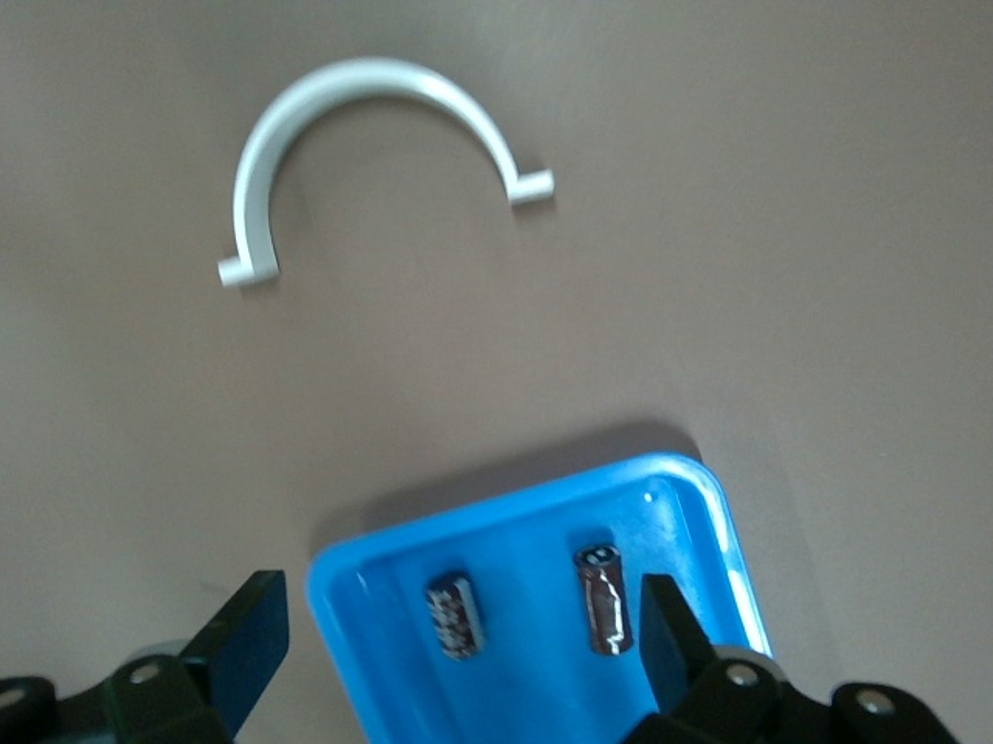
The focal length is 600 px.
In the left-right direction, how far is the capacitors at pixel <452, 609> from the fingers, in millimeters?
left 20 millimeters
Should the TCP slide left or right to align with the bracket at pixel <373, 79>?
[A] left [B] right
[A]
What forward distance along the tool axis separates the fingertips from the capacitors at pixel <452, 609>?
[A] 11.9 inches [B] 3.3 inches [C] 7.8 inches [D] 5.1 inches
[C]
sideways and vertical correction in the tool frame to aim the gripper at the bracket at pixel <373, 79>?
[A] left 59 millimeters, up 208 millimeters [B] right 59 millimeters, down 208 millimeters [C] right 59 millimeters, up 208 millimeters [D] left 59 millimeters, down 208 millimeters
[A]
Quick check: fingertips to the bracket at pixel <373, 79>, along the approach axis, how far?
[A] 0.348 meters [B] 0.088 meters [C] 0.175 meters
[C]
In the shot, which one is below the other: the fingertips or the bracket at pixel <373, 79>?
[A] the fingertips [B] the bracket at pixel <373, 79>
[A]
